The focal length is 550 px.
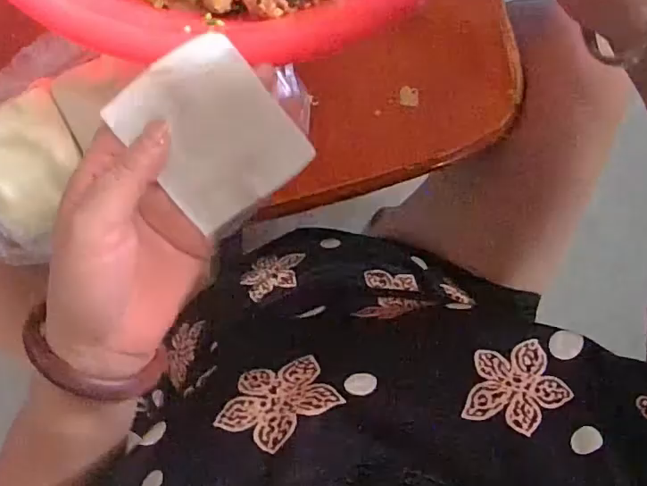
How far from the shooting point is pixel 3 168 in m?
0.271

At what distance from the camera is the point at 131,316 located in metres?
0.244

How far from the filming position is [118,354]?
9.57 inches

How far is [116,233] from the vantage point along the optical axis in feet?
0.702

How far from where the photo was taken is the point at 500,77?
38.4 centimetres

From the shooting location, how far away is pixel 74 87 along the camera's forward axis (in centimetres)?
26.6
